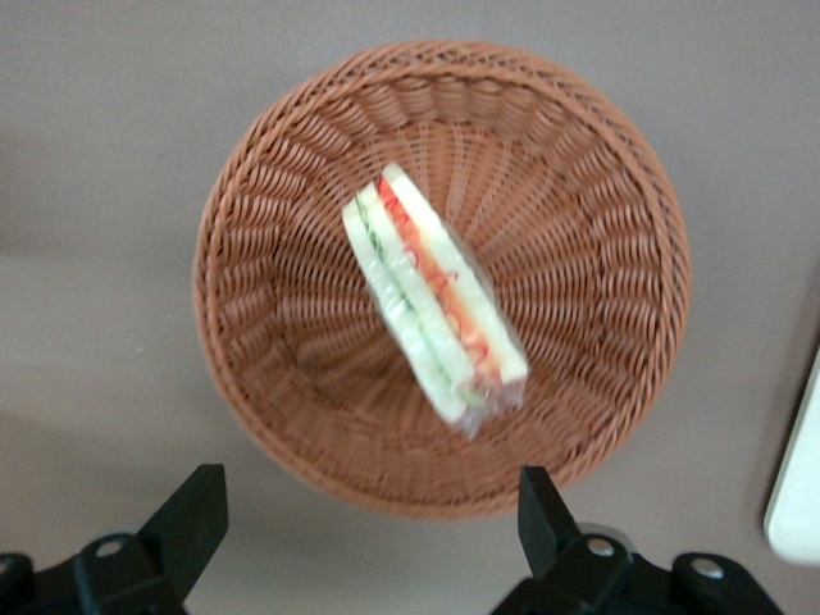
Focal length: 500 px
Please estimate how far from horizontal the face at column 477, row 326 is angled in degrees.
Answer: 42
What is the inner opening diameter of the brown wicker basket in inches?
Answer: 10.7
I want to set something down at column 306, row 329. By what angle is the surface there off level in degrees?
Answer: 10
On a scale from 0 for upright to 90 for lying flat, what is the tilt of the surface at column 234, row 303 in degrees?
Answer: 29
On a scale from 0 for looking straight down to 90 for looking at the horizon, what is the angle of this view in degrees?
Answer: 15
